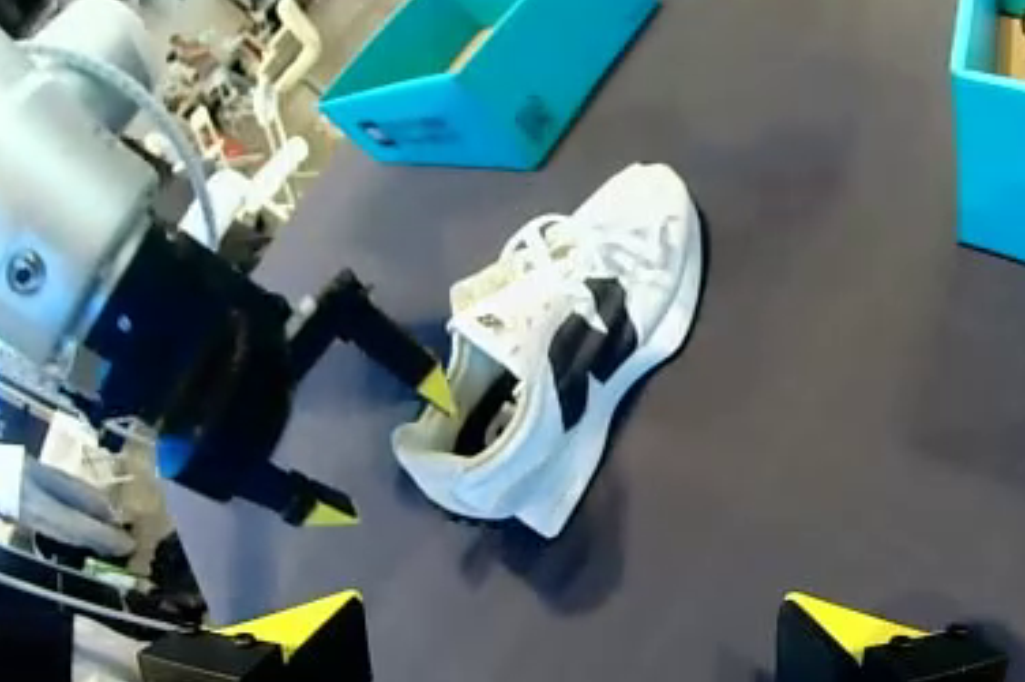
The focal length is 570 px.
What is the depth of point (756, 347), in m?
0.363
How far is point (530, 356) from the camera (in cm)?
32.7
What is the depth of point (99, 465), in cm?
313.9
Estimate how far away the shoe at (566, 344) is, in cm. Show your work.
Physical size ≈ 12.7 cm
Endpoints: (468, 280), (630, 386)
Size in the image = √((630 − 468)² + (386 − 280)²) = 194 px
Depth = focal length × physical size / size in the image = 570 × 12.7 / 194 = 37.3 cm
